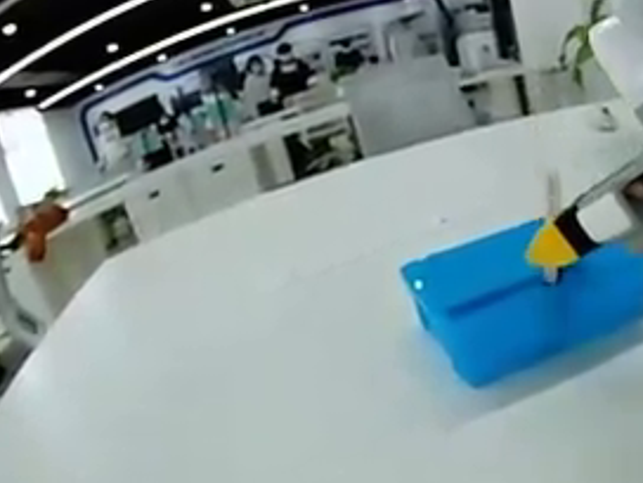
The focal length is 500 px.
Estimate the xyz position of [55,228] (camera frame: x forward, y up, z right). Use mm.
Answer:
(2803, 129, -1678)

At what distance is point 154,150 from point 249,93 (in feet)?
3.937

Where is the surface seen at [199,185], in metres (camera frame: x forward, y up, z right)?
(2.691, 0.310, -0.679)

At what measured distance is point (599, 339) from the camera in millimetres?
302

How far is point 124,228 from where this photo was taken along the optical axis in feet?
13.075

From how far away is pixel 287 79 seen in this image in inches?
205.85

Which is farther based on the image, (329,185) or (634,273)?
(329,185)

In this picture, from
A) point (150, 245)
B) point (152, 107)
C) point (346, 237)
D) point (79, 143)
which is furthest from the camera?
point (79, 143)

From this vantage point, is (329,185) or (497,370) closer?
(497,370)

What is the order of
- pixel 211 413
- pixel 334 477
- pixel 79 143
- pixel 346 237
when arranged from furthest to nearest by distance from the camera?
pixel 79 143 → pixel 346 237 → pixel 211 413 → pixel 334 477

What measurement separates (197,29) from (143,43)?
0.835 metres

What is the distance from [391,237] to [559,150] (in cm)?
39.3

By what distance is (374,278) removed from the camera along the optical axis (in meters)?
0.524

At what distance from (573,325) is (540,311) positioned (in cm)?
3.3

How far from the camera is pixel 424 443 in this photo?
0.277 meters

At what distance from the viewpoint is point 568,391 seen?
10.60 inches

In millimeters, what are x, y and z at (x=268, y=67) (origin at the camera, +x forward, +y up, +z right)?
(5205, 1874, -650)

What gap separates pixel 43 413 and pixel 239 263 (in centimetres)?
35.0

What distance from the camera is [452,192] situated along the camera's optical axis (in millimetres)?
717

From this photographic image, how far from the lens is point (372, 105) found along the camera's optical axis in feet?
5.624

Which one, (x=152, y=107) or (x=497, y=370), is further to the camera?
(x=152, y=107)

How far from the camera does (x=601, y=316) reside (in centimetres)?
30.1

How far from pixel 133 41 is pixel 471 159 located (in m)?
5.758
